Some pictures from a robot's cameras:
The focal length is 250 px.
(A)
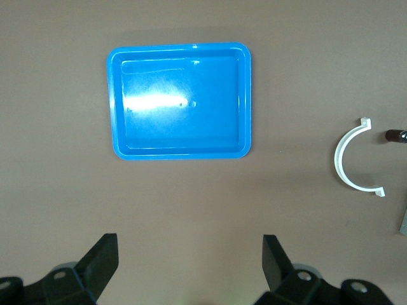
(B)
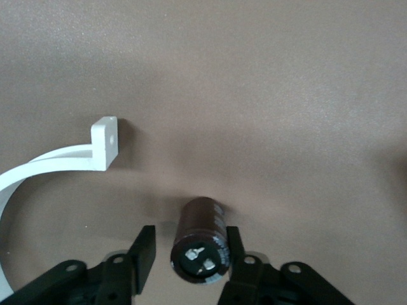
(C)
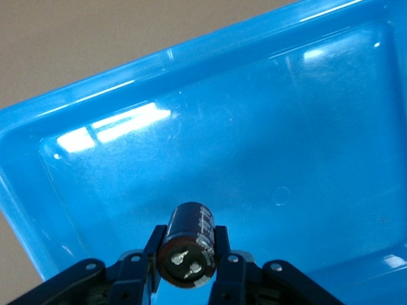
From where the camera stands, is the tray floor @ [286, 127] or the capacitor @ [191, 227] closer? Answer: The capacitor, it seems.
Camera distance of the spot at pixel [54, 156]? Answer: It's about 7.5 inches away.
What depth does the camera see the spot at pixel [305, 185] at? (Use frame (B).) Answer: 6.1 inches from the camera.
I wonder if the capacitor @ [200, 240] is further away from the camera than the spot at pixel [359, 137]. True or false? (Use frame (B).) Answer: False.
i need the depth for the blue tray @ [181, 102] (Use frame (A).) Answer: Looks like 23.7 inches.
